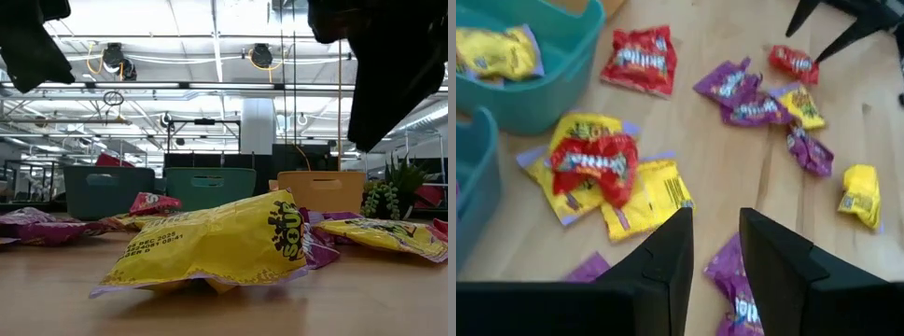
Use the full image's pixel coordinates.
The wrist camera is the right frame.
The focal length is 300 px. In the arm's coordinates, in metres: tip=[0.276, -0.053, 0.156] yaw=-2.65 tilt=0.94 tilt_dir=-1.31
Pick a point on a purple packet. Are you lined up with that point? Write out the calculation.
Purple packet: at (732, 289)
Going straight down, the gripper lands at: (640, 297)
Error right in the picture ≈ 0.074 m
Error up in the picture ≈ 0.007 m
Picture right, in the arm's axes = (cos(yaw), sin(yaw)) = (cos(-2.65), sin(-2.65)) = (-0.882, -0.472)
Picture up, in the arm's axes = (-sin(yaw), cos(yaw)) = (0.472, -0.882)
Move = error right * picture right + error up * picture up = 0.074 * (-0.882, -0.472) + 0.007 * (0.472, -0.882) = (-0.062, -0.041) m
Goal = tip + move = (0.276, -0.053) + (-0.062, -0.041) = (0.214, -0.094) m
Length of the move = sqrt((-0.062)^2 + (-0.041)^2) = 0.074 m
Lined up (within 0.02 m)? 0.074 >= 0.02, so no
